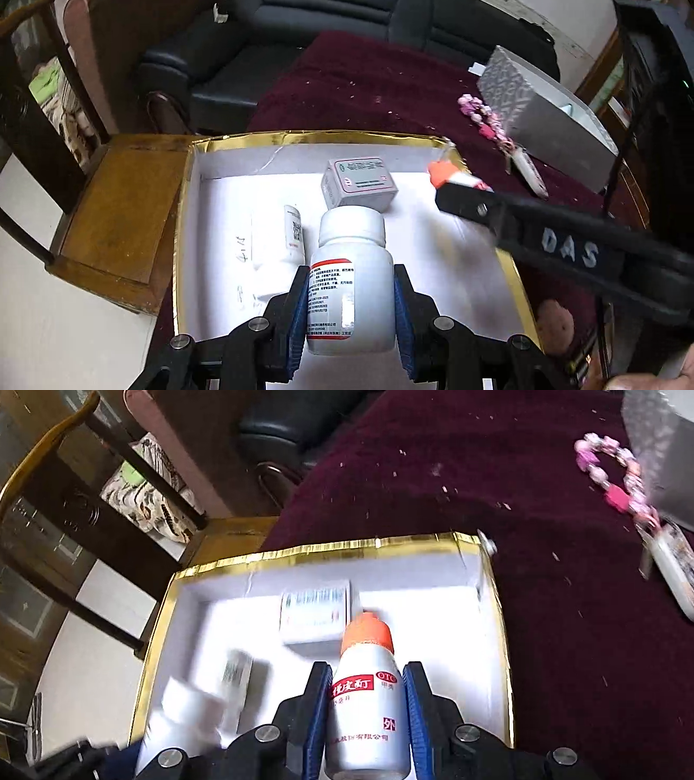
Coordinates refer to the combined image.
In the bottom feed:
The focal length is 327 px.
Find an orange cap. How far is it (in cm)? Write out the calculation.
Pixel: (367, 632)
Edges: (343, 633), (389, 631)
Apparent size = sqrt((389 - 343)**2 + (633 - 631)**2) = 46 px
Real size ~ 1.8 cm
Distance = focal length * real size / apparent size = 327 * 1.8 / 46 = 12.8 cm
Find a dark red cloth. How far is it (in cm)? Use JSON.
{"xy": [593, 561], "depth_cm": 18.7}
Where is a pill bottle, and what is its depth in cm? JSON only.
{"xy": [186, 719], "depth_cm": 11.2}
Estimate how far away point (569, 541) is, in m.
0.200
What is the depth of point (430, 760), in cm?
7.2
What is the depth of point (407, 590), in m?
0.206
